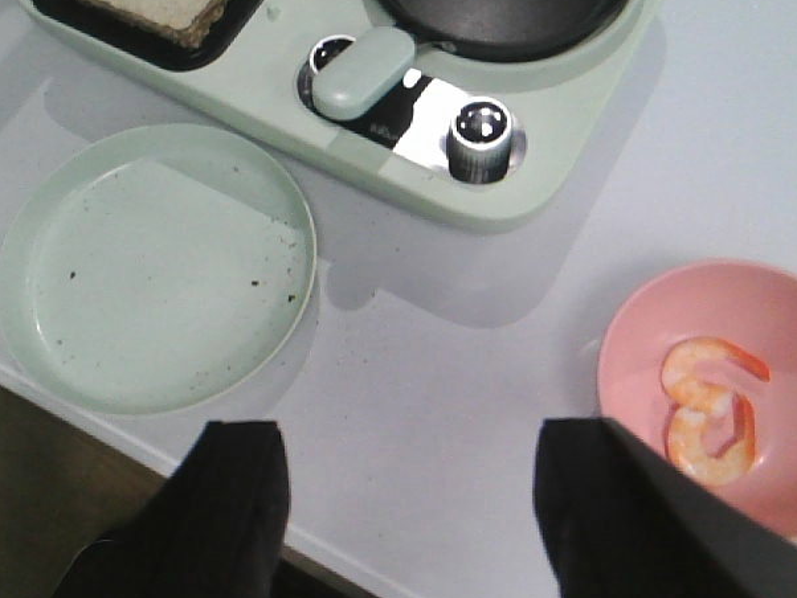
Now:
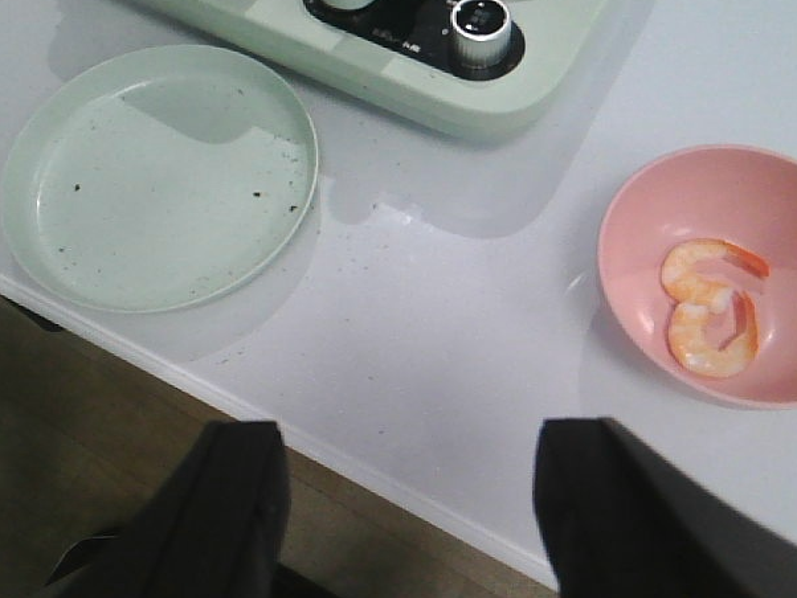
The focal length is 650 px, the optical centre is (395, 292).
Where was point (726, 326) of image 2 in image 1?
[725, 430]
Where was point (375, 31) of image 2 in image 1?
[372, 127]
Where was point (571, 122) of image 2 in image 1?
[572, 202]
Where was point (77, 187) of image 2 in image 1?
[73, 274]
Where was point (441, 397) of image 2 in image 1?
[439, 501]
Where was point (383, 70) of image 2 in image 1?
[380, 170]
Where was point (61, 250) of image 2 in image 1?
[59, 343]
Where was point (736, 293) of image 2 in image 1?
[736, 394]
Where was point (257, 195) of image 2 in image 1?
[255, 283]
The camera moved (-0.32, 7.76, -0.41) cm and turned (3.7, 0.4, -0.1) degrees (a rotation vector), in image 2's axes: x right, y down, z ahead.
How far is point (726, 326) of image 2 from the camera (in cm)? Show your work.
Match in image 1: (725, 430)
Lens distortion: small
With the camera's turn undone = (725, 430) rotated by (-3.7, -0.4, 0.1) degrees = (724, 475)
Shift in y = 475 − 326 = 149 px
Pixels from centre = 475 − 292 = 183 px
Depth = (focal length × move down − pixels from centre × move ahead) / shift = (650 × 7.76 − 183 × (-0.41)) / 149 = (5044 − (-75.03)) / 149 = 5119.03 / 149 = 34.4 cm
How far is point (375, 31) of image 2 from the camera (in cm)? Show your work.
Match in image 1: (372, 127)
Lens distortion: small
With the camera's turn undone = (372, 127) rotated by (-3.7, -0.4, 0.1) degrees = (368, 171)
Shift in y = 171 − 31 = 140 px
Pixels from centre = 171 − 292 = -121 px
Depth = (focal length × move down − pixels from centre × move ahead) / shift = (650 × 7.76 − (-121) × (-0.41)) / 140 = (5044 − 49.61) / 140 = 4994.39 / 140 = 35.7 cm
